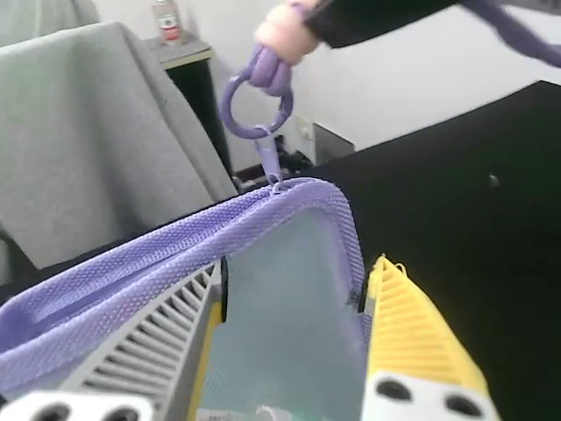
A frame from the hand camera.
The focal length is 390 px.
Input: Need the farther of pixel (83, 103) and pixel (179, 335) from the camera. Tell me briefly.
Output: Pixel (83, 103).
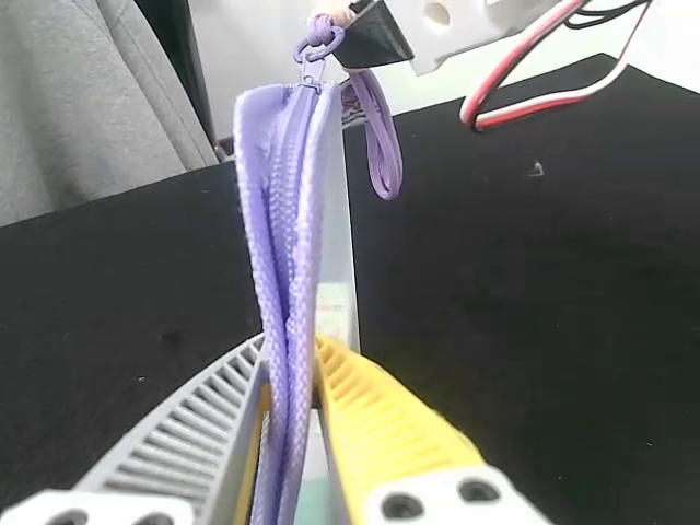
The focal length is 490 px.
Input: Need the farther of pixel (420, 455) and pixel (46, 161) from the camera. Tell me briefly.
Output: Pixel (46, 161).
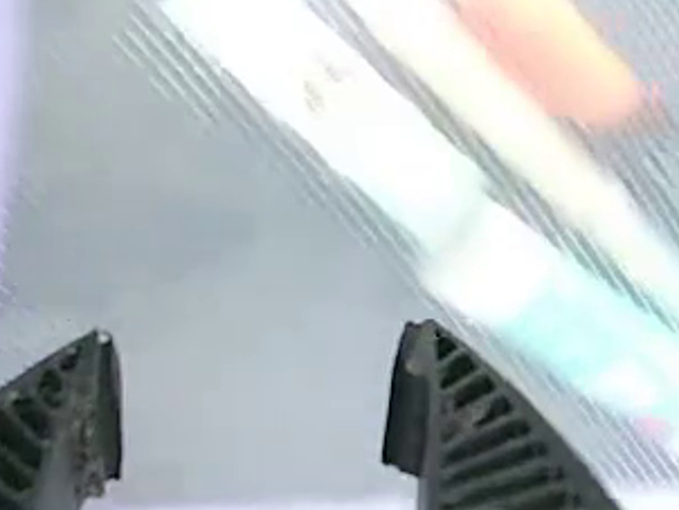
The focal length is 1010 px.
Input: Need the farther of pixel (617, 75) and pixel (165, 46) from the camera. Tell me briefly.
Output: Pixel (617, 75).
